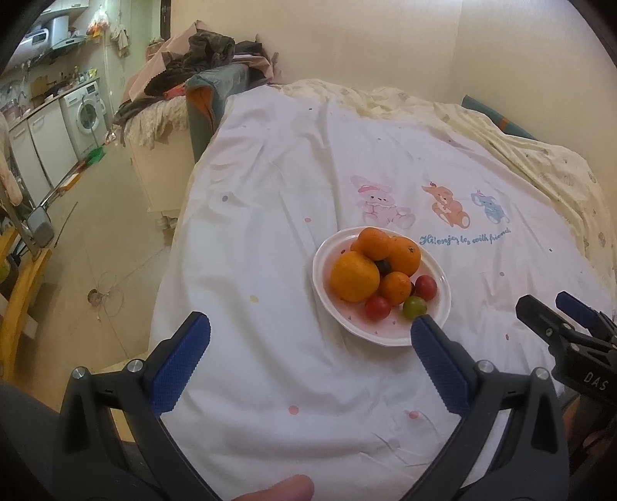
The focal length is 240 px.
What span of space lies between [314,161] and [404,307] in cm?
35.2

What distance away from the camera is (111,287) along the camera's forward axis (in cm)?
74.5

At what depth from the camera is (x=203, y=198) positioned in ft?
1.237

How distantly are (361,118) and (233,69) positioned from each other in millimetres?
477

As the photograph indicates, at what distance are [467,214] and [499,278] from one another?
17.6cm

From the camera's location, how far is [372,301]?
0.273 metres

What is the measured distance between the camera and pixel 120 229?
957 millimetres

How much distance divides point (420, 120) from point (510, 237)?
0.739 metres

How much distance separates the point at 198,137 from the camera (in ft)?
1.533

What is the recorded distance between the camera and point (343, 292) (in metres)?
0.271

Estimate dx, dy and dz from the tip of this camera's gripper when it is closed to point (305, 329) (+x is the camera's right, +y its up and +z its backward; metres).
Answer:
(-0.004, -0.055, -0.118)

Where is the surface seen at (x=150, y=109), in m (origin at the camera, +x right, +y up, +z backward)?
(-0.515, 0.446, -0.540)

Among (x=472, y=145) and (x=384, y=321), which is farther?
(x=472, y=145)

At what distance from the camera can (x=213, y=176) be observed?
412mm

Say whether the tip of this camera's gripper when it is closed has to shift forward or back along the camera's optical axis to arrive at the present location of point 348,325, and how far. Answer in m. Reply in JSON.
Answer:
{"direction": "forward", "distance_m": 0.113}

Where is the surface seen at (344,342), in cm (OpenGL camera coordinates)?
(3.8, -10.6, -25.0)

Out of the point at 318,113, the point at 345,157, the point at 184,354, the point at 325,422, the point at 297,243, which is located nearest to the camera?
the point at 184,354

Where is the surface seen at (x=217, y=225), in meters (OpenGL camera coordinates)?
(-0.132, 0.031, -0.318)

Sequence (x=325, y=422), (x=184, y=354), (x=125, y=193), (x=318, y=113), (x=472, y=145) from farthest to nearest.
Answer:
1. (x=125, y=193)
2. (x=472, y=145)
3. (x=318, y=113)
4. (x=325, y=422)
5. (x=184, y=354)

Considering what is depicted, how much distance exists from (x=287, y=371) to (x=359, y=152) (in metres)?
0.520

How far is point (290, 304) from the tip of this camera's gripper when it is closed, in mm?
139

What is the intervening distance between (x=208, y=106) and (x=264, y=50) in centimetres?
99.2

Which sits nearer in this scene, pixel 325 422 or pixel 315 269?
pixel 325 422

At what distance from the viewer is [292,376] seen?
0.211 metres

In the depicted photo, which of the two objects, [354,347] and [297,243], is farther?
[297,243]

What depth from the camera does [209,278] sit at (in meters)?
0.260

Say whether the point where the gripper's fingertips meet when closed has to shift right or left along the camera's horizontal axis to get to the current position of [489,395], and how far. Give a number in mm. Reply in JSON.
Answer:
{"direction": "right", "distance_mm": 55}
